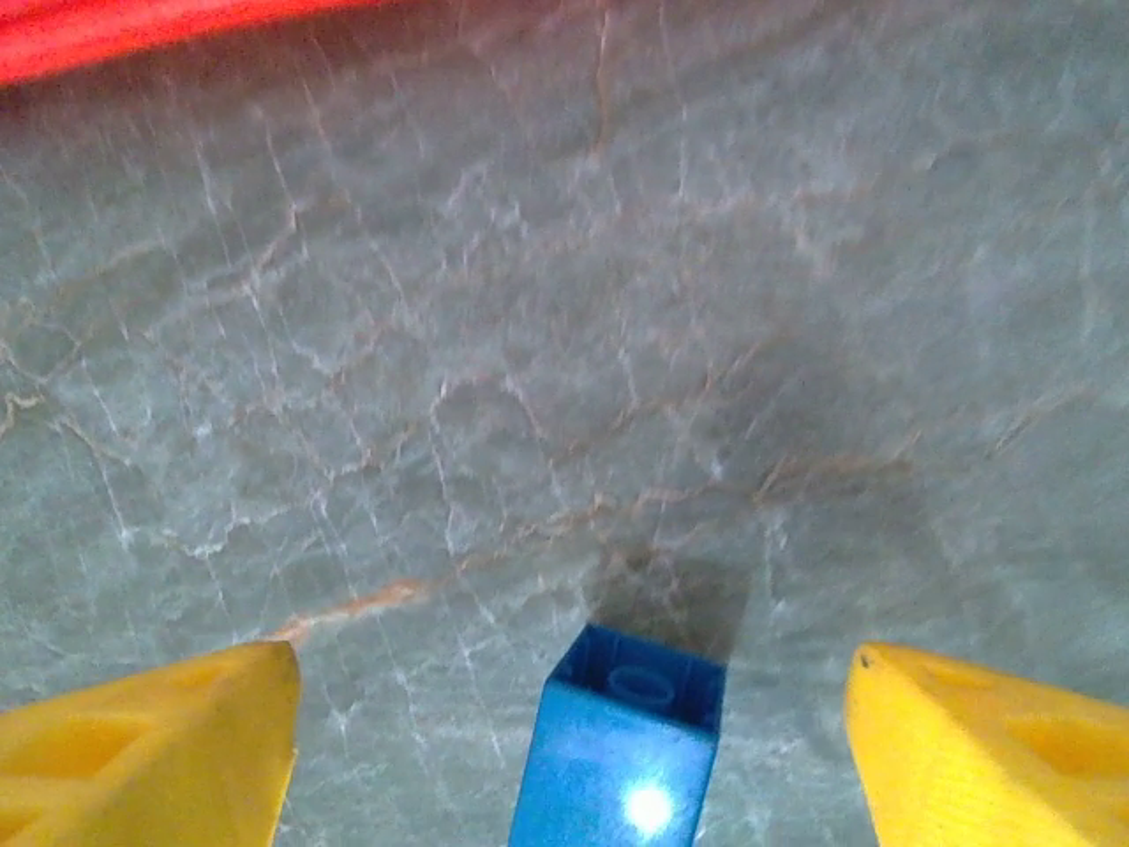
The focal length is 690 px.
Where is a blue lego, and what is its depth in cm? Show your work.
Pixel: (628, 715)
Opposite edges: (535, 731), (710, 772)
Span in the image = √((710 - 535)² + (772 - 731)²) = 180 px
Actual span ≈ 3.1 cm
Distance from the camera = focal length · actual span / span in the image = 690 · 3.1 / 180 = 11.9 cm
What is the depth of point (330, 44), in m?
0.17
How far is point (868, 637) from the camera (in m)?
0.14
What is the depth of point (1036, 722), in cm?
7.0
